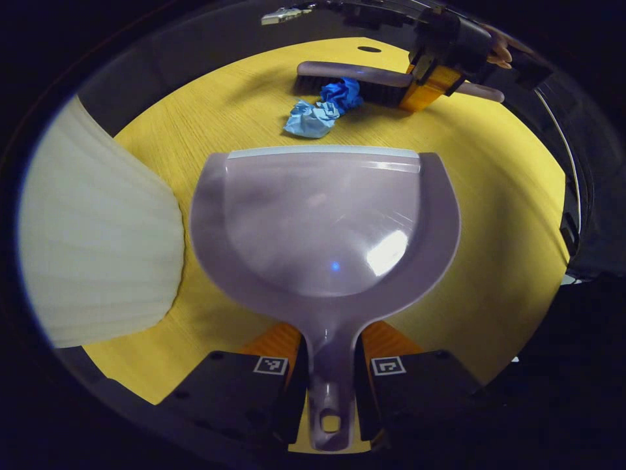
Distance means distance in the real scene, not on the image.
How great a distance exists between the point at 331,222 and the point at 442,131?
0.21 m

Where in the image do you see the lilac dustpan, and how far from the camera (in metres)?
[323, 222], 0.166 metres

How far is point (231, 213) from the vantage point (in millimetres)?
170

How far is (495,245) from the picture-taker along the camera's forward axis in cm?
16.5

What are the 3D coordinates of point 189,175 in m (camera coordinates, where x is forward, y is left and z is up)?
(0.203, 0.145, 0.078)

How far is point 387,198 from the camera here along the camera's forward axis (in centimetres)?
16.7

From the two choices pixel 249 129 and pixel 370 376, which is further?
pixel 249 129

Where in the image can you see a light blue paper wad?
(307, 121)

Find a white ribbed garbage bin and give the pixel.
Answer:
[95, 254]

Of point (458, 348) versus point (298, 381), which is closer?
point (298, 381)

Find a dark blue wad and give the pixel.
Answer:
(341, 94)

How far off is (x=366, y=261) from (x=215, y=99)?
0.33 meters

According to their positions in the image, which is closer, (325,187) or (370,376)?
(370,376)

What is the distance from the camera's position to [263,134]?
0.678ft

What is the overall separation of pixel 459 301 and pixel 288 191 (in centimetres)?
20.1

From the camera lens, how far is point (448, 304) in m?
0.16

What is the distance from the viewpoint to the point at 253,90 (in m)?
0.23

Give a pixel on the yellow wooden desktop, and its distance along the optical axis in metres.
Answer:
[499, 196], 0.177 metres

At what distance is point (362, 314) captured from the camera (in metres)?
0.12

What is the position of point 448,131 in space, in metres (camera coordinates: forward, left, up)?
(0.197, -0.172, 0.155)

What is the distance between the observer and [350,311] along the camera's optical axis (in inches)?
4.85

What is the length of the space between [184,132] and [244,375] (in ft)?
1.04
